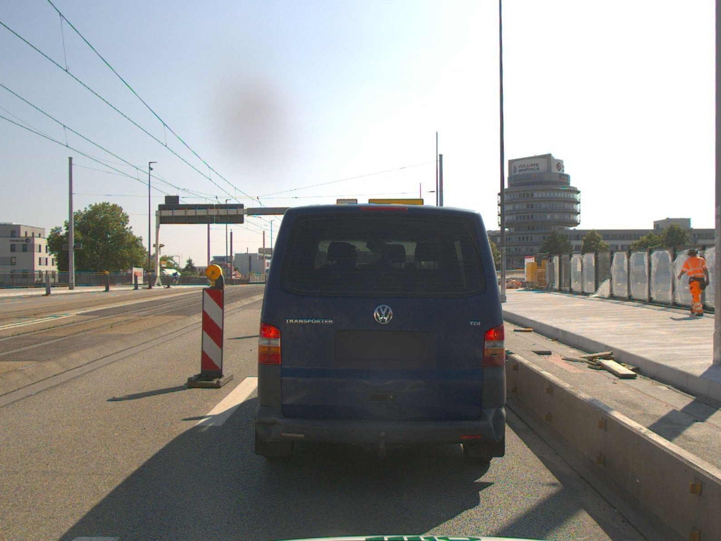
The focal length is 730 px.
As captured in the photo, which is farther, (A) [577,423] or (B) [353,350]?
(A) [577,423]

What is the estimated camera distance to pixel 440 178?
55.7 meters

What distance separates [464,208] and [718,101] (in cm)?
700

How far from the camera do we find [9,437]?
6.62 m

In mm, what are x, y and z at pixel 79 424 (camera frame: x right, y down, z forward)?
(-2686, 1402, 7059)

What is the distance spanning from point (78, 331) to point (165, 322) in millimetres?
2580

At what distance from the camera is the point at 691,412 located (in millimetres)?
8307

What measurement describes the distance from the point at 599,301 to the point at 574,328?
33.5ft

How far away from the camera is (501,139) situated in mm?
28243

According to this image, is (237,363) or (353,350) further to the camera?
(237,363)

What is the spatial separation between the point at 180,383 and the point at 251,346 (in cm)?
443

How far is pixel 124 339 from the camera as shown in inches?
526

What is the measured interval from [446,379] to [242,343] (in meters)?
9.84

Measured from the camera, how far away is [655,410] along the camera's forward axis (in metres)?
7.99

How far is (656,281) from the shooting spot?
80.6 ft

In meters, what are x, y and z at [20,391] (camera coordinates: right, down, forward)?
(-3.98, 1.35, 8.67)

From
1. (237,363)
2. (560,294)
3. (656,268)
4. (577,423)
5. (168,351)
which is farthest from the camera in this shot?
(560,294)

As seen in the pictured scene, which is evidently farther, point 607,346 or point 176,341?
point 176,341

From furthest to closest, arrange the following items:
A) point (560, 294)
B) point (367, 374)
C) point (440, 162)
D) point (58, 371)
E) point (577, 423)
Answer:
point (440, 162)
point (560, 294)
point (58, 371)
point (577, 423)
point (367, 374)

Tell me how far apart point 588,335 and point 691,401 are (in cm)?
591

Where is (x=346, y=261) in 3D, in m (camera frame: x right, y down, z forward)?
(-0.10, -0.06, 5.09)

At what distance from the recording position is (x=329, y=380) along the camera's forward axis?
4930 mm

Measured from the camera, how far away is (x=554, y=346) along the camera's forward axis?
1511 cm
